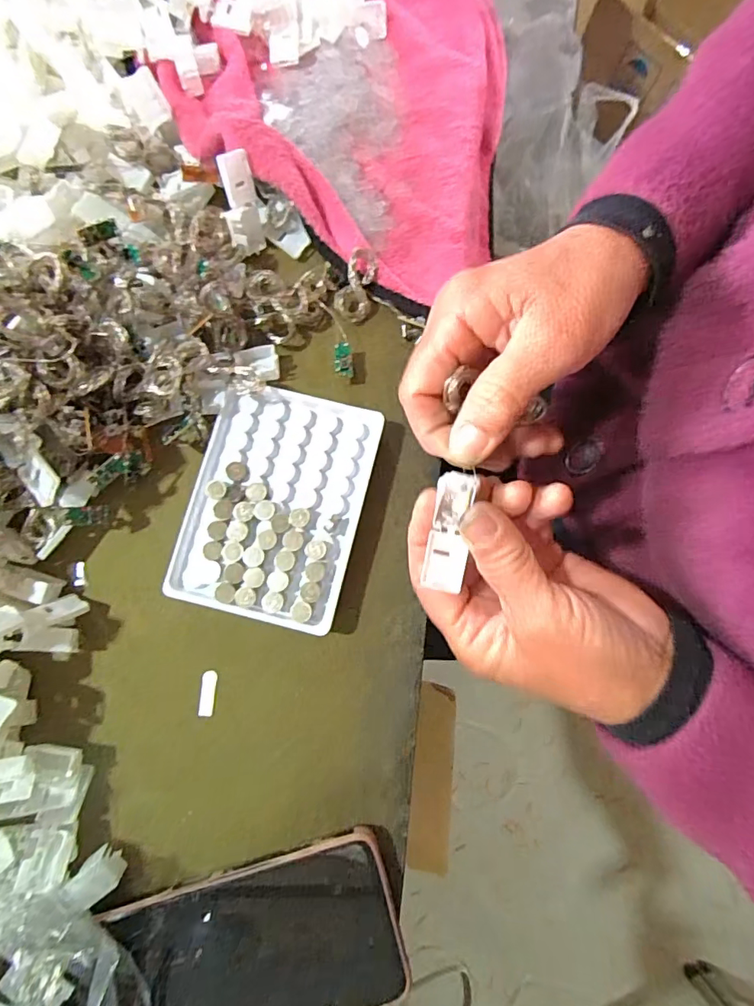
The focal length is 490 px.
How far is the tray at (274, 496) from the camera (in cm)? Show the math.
Opposite edges: (303, 393), (243, 616)
Actual size ≈ 13.3 cm
Apparent size = √((303 - 243)² + (616 - 393)²) = 231 px
Distance from the camera = focal length × actual size / apparent size = 490 × 13.3 / 231 = 28.2 cm
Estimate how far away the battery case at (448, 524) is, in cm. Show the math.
Opposite edges: (462, 471), (439, 591)
Actual size ≈ 5.8 cm
Apparent size = √((462 - 439)² + (591 - 471)²) = 122 px
Distance from the camera = focal length × actual size / apparent size = 490 × 5.8 / 122 = 23.3 cm
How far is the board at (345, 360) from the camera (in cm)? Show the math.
Opposite edges: (342, 341), (344, 377)
Actual size ≈ 2.2 cm
Apparent size = √((344 - 342)² + (377 - 341)²) = 36 px
Distance from the camera = focal length × actual size / apparent size = 490 × 2.2 / 36 = 29.9 cm
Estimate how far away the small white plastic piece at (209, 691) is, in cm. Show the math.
Opposite edges: (210, 670), (204, 718)
Actual size ≈ 2.7 cm
Apparent size = √((210 - 204)² + (718 - 670)²) = 48 px
Distance from the camera = focal length × actual size / apparent size = 490 × 2.7 / 48 = 27.6 cm
